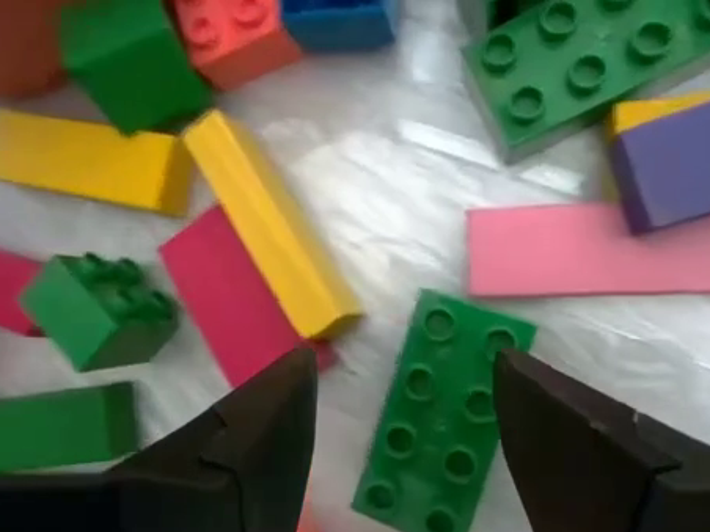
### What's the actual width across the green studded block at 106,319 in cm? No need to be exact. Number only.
4

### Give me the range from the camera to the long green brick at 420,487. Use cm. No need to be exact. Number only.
14

